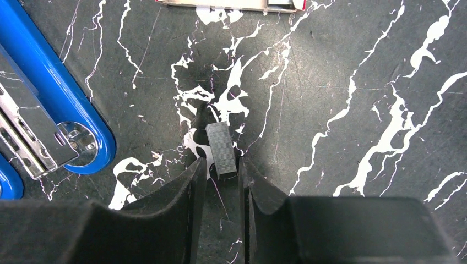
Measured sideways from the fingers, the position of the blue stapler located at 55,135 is 84 mm left.
